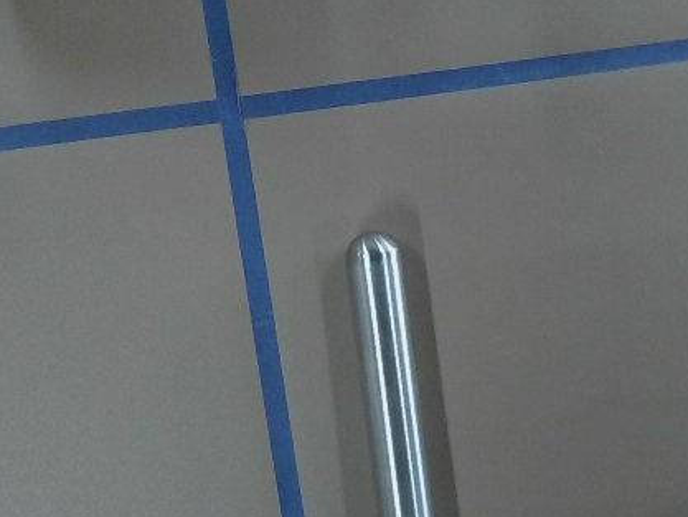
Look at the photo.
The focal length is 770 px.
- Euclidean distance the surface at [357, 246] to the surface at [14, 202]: 144 millimeters
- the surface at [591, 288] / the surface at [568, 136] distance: 69 millimeters
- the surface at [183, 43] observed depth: 322 millimeters
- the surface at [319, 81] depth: 326 millimeters
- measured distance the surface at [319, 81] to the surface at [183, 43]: 58 millimeters
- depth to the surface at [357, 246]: 331 millimeters
